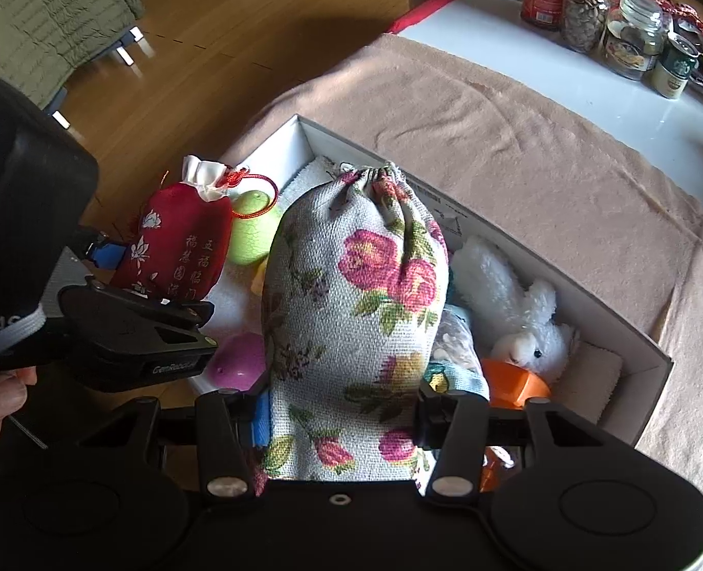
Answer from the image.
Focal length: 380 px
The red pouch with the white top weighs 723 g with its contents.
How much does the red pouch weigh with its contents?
723 g
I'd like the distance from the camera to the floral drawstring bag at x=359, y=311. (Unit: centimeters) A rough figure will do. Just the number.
11
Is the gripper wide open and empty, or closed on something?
Closed on something
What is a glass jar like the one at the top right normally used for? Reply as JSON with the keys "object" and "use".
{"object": "glass jar", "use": "storing food or other small items"}
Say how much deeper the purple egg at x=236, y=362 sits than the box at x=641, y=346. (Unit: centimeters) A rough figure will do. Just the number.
6
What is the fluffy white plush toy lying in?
A white open box
